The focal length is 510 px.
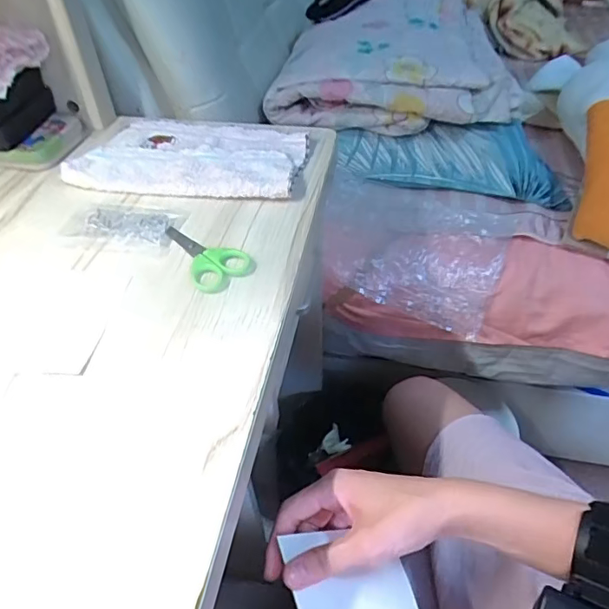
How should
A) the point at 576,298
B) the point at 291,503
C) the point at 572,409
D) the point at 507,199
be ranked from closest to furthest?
the point at 291,503 < the point at 576,298 < the point at 507,199 < the point at 572,409

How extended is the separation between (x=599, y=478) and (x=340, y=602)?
0.964 metres

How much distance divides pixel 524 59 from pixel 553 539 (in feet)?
4.625

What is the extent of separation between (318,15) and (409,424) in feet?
2.916

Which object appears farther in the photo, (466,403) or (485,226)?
(485,226)

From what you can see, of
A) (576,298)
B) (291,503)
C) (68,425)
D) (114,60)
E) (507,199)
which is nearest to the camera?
(68,425)

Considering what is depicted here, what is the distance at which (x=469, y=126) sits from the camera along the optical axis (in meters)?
0.819

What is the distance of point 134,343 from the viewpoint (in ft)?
1.190

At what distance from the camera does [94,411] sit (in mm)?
333

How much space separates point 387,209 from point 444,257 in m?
0.135

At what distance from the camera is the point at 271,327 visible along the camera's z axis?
14.43 inches

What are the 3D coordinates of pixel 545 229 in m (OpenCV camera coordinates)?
(0.367, -0.114, 0.774)

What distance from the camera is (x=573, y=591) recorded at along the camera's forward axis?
0.310 m

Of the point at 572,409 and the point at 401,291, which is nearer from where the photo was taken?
the point at 401,291

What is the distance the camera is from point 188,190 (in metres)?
0.482

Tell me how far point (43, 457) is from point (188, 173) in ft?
0.929

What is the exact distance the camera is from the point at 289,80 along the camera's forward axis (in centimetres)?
79.5

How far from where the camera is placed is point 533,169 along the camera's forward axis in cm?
84.1

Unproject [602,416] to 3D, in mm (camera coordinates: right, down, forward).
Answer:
(556, 209, 947)

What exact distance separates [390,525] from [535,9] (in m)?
1.630

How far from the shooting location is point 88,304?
0.388 metres

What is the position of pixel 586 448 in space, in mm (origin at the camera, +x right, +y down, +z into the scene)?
(572, 292, 1033)

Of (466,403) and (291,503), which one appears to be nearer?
(291,503)
